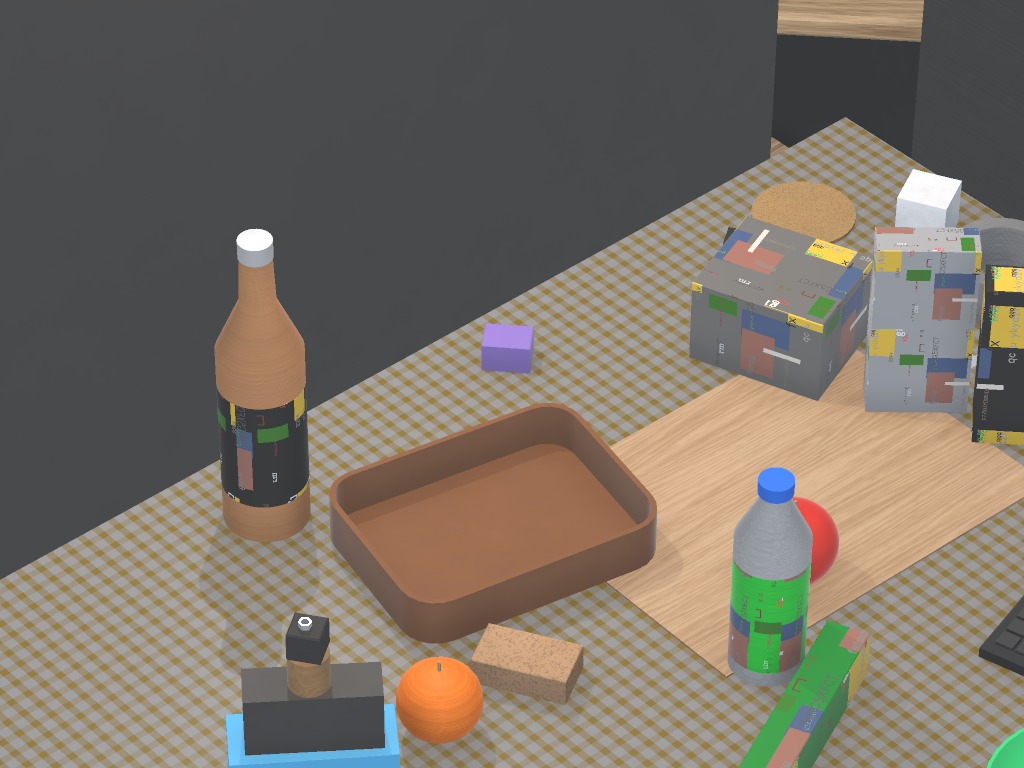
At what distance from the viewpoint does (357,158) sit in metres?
3.794

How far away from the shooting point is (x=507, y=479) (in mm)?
3667

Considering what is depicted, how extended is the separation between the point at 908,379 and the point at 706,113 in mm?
509

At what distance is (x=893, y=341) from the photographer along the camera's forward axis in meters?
3.690

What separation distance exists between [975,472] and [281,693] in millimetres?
718

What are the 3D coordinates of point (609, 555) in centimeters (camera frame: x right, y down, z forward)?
(8.3, 14.6, 355.3)

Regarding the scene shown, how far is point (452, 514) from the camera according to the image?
3.631 metres

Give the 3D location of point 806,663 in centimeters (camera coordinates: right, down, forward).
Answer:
(24.2, 22.9, 343.1)

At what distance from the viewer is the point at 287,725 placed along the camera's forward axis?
10.888 feet

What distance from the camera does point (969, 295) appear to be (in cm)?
365.6

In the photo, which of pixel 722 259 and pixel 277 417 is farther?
pixel 722 259

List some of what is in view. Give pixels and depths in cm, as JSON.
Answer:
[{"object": "bottle", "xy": [262, 405], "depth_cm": 351.1}, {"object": "coaster", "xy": [807, 210], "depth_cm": 396.8}]

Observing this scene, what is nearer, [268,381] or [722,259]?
[268,381]

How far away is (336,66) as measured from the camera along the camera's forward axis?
3.711 m

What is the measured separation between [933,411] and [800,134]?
4.790 feet

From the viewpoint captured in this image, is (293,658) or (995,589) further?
(995,589)

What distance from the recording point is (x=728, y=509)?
3.642 metres

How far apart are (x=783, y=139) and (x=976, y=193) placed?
3.404 feet
